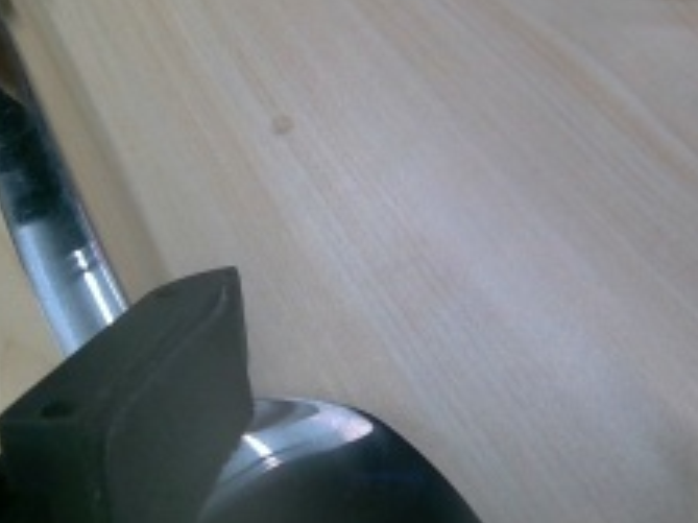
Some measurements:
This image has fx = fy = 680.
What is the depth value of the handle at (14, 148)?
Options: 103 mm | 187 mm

187 mm

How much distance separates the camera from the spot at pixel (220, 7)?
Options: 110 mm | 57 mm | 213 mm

213 mm

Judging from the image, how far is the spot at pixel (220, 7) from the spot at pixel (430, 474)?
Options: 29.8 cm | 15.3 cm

15.3 cm

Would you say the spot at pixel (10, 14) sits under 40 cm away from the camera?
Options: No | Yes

Yes

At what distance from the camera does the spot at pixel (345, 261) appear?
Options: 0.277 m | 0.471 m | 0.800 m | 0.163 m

0.163 m

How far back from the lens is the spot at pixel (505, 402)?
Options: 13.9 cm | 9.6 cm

13.9 cm

